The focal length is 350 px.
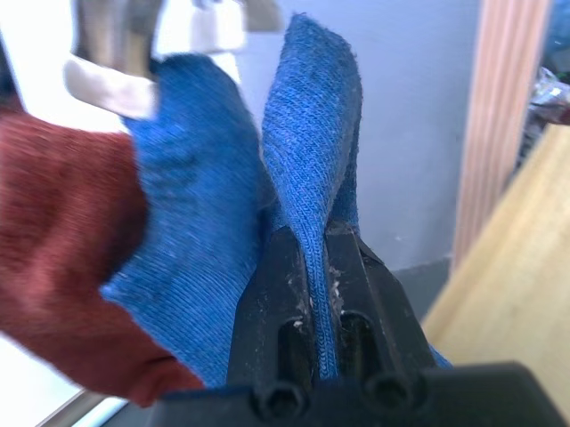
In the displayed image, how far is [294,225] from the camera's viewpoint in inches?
3.20

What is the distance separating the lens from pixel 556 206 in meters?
0.30

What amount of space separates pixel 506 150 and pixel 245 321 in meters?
0.34

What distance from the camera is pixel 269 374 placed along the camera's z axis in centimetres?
5.7

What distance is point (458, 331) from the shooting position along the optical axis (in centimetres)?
22.8

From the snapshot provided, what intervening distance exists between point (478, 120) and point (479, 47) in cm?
6.3

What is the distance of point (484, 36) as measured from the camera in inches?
11.12

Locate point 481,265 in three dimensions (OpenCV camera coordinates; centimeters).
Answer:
(14.7, 4.0, 26.6)

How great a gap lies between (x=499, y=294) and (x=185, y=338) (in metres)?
0.23

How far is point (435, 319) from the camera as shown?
0.24 metres

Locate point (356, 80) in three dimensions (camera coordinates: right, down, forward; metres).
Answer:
(0.018, -0.036, 0.095)

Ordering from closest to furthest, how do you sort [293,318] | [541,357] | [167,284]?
1. [293,318]
2. [167,284]
3. [541,357]

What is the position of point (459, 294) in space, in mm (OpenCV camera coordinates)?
(122, 58, 250)

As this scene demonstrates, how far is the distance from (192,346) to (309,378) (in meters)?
0.04

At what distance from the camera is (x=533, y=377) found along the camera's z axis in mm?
48

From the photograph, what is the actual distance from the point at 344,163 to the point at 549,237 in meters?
0.27

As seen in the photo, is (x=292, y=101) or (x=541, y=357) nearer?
(x=292, y=101)

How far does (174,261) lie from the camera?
0.310ft

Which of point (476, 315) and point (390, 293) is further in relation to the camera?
point (476, 315)

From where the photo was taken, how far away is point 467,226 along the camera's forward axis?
37.7cm

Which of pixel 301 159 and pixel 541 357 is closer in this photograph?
pixel 301 159

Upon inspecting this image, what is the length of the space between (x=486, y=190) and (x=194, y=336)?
0.34 metres

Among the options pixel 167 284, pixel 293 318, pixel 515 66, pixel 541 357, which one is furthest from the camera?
pixel 515 66
